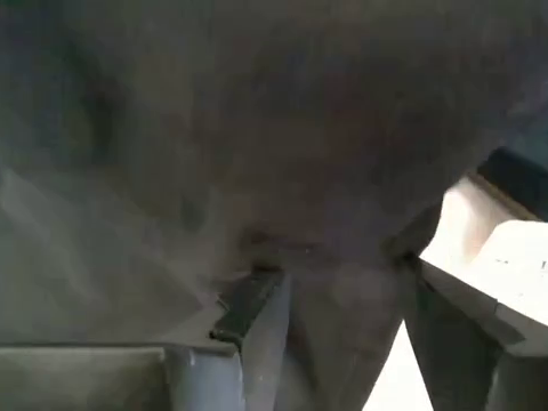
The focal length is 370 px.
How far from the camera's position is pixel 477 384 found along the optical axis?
62 mm

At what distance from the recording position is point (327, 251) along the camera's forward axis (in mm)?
102

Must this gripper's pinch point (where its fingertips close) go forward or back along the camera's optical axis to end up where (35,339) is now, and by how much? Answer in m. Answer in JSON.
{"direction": "forward", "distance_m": 0.035}

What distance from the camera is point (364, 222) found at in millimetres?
99

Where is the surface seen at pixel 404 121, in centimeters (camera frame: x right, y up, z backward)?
(3.3, 2.1, -9.0)

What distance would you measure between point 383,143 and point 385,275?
3.8cm

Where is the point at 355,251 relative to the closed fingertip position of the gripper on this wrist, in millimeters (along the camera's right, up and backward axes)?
(3, 6, 6)

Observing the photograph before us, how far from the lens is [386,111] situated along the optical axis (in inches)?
3.51

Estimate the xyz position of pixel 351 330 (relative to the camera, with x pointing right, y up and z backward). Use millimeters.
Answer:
(23, -38, -110)

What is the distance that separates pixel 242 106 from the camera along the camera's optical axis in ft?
0.312

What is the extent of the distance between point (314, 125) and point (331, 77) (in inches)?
0.48

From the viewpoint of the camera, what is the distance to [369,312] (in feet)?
0.351

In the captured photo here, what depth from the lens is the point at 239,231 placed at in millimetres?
107

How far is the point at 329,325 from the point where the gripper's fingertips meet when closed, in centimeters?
1.8

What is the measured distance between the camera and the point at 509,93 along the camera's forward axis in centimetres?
8.1

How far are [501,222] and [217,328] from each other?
0.354 ft

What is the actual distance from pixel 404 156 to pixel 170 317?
3.66 inches

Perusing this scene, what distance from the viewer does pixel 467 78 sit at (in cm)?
8.2

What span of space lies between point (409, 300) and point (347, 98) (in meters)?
0.054

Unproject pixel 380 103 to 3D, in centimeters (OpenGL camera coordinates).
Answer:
(2.6, 2.5, -8.9)

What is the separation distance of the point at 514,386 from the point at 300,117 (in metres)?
0.070
